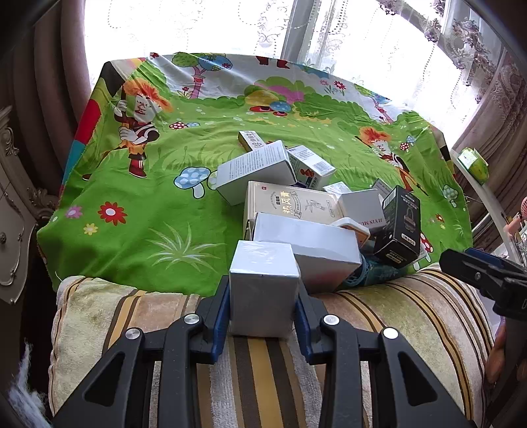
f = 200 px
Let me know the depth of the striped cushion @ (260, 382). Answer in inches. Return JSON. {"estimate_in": 3.1}
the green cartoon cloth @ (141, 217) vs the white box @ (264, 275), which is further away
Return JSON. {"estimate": "green cartoon cloth"}
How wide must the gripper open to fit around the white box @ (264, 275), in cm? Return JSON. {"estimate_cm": 3.2}
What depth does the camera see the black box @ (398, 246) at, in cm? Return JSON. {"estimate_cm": 15.6}
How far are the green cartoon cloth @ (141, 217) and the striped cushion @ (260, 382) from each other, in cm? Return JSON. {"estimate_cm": 19.2}
